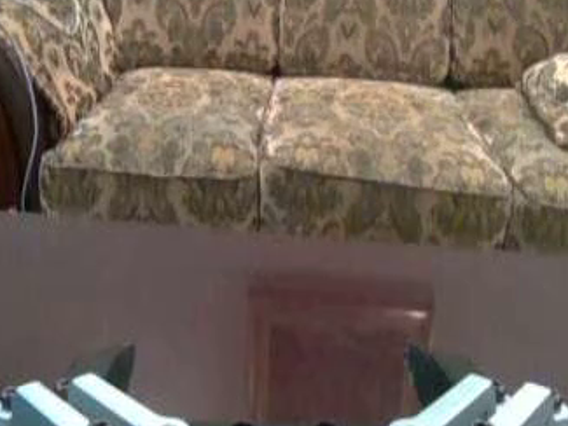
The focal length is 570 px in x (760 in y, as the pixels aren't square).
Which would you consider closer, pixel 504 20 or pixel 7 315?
pixel 7 315

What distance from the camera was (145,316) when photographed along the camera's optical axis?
73.7cm

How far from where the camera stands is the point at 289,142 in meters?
1.329

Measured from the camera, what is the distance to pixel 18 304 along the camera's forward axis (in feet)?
2.418

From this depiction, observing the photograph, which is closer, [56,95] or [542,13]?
[56,95]

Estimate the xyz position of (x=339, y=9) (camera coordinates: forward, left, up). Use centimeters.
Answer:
(174.7, -17.1, 47.4)

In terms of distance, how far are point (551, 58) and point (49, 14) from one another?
139.1cm

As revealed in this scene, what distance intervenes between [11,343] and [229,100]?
96.1 centimetres

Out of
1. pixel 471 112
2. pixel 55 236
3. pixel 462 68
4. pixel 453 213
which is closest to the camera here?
pixel 55 236

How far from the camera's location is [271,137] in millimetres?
1362

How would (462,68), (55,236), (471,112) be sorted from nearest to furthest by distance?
(55,236) → (471,112) → (462,68)

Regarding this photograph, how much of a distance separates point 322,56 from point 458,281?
3.370 ft

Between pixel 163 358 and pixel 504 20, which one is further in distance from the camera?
pixel 504 20

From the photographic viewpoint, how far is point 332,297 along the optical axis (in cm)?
79.9

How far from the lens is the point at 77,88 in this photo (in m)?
1.448

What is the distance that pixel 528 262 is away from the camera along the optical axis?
0.898 m

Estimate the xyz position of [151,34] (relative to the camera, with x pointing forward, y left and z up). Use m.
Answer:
(1.754, 0.422, 0.428)

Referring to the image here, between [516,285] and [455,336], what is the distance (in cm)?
16.4

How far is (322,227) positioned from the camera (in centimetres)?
128.5

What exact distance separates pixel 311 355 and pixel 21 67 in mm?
937

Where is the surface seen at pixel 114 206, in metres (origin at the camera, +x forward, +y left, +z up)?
(1.290, 0.393, 0.012)

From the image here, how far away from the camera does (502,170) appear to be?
134.1 centimetres

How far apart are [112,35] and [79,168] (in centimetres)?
58.6
